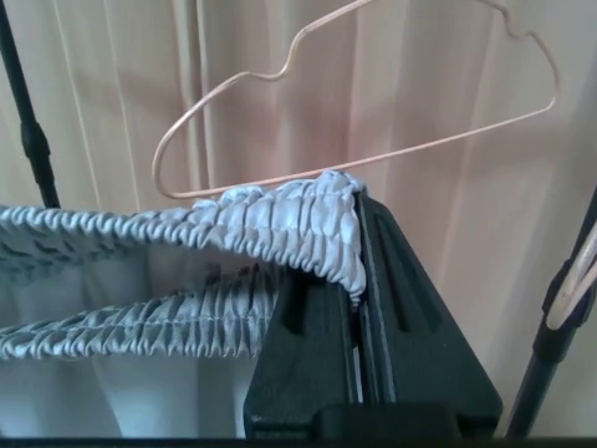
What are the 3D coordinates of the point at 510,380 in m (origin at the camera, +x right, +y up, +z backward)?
(0.415, -0.305, -0.767)

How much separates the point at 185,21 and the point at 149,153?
0.896 feet

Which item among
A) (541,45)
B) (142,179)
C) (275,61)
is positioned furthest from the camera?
(142,179)

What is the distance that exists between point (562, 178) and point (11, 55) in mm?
808

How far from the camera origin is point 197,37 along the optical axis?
0.701 meters

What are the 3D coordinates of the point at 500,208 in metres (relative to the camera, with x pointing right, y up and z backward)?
(0.327, 0.025, -0.639)

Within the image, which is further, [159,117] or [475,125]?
[159,117]

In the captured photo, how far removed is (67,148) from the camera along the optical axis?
3.002 ft

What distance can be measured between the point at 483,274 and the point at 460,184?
173 mm

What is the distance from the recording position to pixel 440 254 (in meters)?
0.709

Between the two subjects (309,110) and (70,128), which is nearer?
(309,110)

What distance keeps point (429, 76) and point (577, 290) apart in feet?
1.321

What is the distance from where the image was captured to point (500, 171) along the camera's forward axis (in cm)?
61.5

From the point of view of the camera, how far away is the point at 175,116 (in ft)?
2.556

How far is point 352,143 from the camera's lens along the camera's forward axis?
682 millimetres

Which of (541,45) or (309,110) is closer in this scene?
(541,45)

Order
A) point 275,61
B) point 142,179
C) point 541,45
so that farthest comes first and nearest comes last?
point 142,179 → point 275,61 → point 541,45

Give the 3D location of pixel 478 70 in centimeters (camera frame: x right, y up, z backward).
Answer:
(25.9, 22.1, -56.8)

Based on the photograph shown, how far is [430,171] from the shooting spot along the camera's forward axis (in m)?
0.654

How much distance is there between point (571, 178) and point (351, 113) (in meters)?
0.349

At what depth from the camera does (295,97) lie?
2.248 feet

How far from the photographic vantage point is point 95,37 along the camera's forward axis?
0.770m

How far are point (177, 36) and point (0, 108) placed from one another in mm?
545
